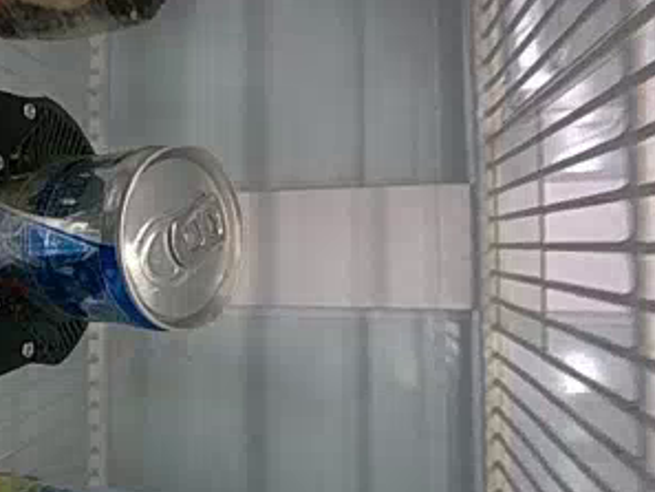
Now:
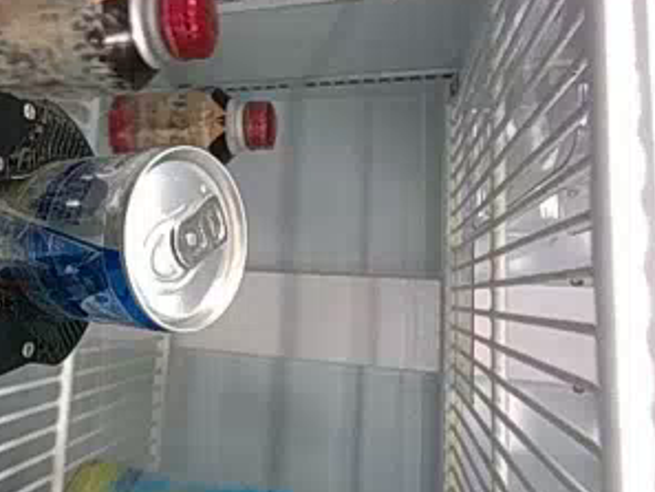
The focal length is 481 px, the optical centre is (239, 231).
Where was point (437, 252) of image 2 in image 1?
[462, 147]
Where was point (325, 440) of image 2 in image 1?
[321, 410]
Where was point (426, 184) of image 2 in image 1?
[443, 53]
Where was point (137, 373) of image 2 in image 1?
hidden
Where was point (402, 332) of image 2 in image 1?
[420, 258]
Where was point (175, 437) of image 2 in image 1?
[124, 421]
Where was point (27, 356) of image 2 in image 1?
on the gripper
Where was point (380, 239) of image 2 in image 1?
[382, 135]
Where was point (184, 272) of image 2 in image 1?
moved
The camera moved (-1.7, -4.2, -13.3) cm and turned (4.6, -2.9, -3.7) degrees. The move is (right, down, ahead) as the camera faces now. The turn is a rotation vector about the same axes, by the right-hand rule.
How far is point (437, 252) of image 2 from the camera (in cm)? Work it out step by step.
In image 1: (462, 147)
Lens distortion: small
With the camera's turn undone = (462, 147) rotated by (-4.6, 2.9, 3.7) degrees = (494, 200)
Parallax in x = 494 - 437 = 57 px
Pixels from centre = 494 - 239 = 255 px
Depth = (focal length · move right - pixels from centre · move ahead) / parallax = (481 · (-1.7) - 255 · (-13.3)) / 57 = (-817.7 - (-3391.5)) / 57 = 2573.8 / 57 = 45.2 cm
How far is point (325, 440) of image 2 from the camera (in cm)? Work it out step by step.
In image 1: (321, 410)
Lens distortion: small
With the camera's turn undone = (321, 410) rotated by (-4.6, 2.9, 3.7) degrees = (336, 463)
Parallax in y = 463 - 440 = 23 px
Pixels from centre = 463 - 231 = 232 px
Depth = (focal length · move down - pixels from centre · move ahead) / parallax = (481 · (-4.2) - 232 · (-13.3)) / 23 = (-2020.2 - (-3085.6)) / 23 = 1065.4 / 23 = 46.3 cm
